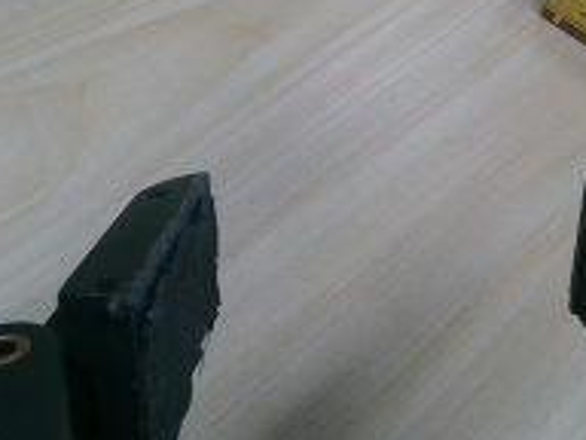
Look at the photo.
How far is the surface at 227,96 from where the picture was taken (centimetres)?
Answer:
17.8
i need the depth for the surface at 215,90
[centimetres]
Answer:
17.8
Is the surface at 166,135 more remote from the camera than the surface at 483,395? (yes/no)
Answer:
yes
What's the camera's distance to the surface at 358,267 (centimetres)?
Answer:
15.8
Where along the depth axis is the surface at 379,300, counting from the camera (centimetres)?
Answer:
15.4
